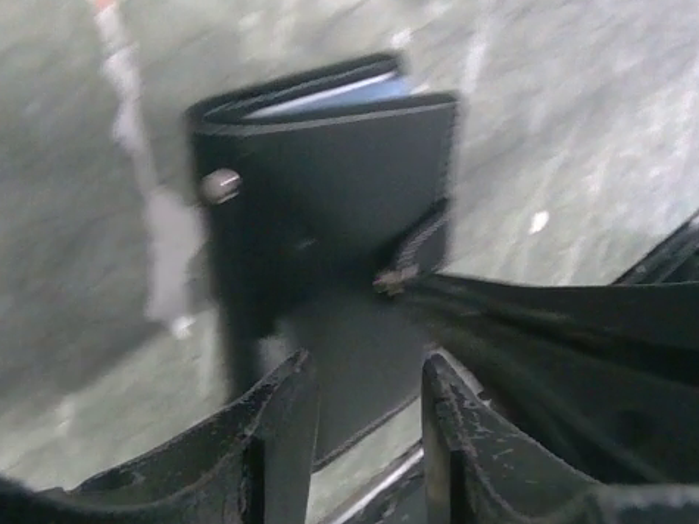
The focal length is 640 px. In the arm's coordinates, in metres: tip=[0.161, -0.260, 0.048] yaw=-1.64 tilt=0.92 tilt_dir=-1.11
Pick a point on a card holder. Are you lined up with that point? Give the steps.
Card holder: at (320, 144)
Spot straight below the gripper: (275, 310)
Offset right in the image: about 0.014 m
Offset up in the image: about 0.042 m
Image right, in the arm's axes = (cos(yaw), sin(yaw)) = (cos(-1.64), sin(-1.64)) = (-0.069, -0.998)
Image up, in the arm's axes = (-sin(yaw), cos(yaw)) = (0.998, -0.069)
Move = offset right * image right + offset up * image up = 0.014 * (-0.069, -0.998) + 0.042 * (0.998, -0.069) = (0.041, -0.017) m
Target = tip + move = (0.161, -0.260) + (0.041, -0.017) = (0.202, -0.277) m
Distance to move = sqrt(0.041^2 + (-0.017)^2) = 0.044 m
Lined up (within 0.02 m)? 0.044 >= 0.02, so no
